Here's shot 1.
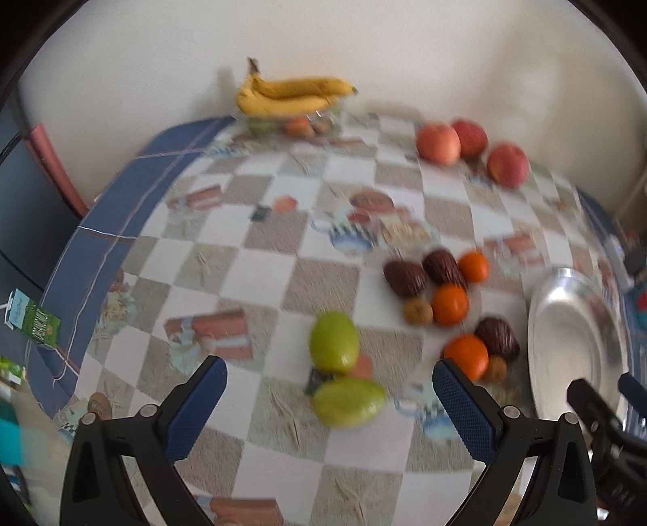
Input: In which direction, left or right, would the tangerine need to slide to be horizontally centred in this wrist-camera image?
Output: Left.
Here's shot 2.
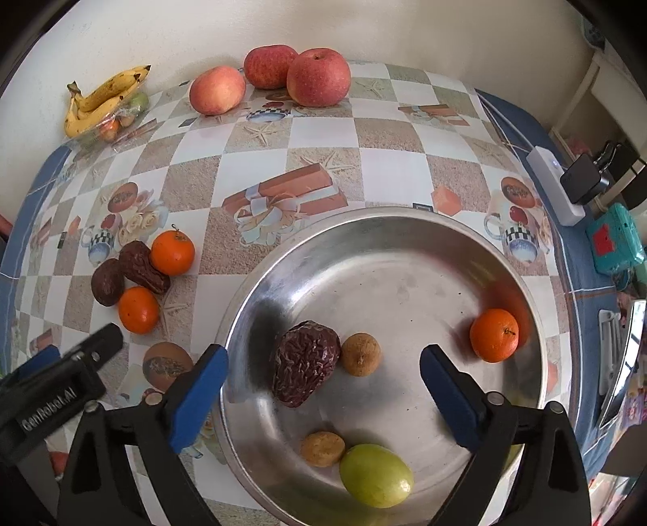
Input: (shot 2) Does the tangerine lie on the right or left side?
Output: Right.
